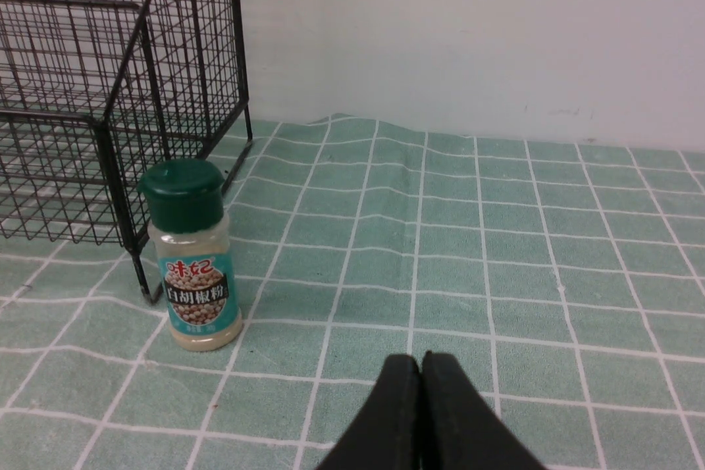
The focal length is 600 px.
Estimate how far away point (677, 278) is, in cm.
41.7
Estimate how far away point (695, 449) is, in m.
0.299
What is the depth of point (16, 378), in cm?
31.5
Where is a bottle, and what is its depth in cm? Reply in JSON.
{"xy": [182, 182], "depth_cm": 28.5}
